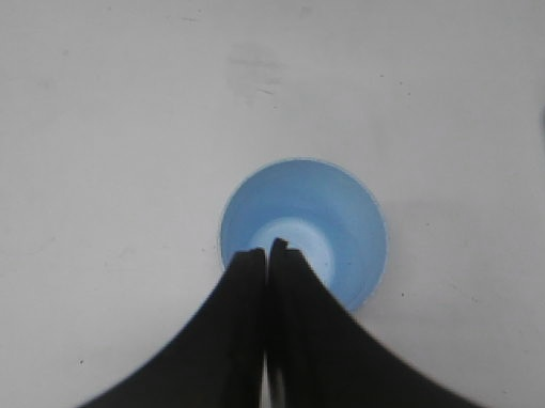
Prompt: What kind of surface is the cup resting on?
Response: A pale, flat surface with small marks

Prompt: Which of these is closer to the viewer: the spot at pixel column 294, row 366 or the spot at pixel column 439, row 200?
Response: The spot at pixel column 294, row 366

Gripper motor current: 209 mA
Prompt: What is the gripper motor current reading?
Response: 209 mA

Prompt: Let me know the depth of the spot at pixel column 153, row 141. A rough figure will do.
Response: 33 centimetres

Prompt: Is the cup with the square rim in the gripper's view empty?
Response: It looks empty, but its rim is round.

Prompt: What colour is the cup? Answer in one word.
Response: Blue

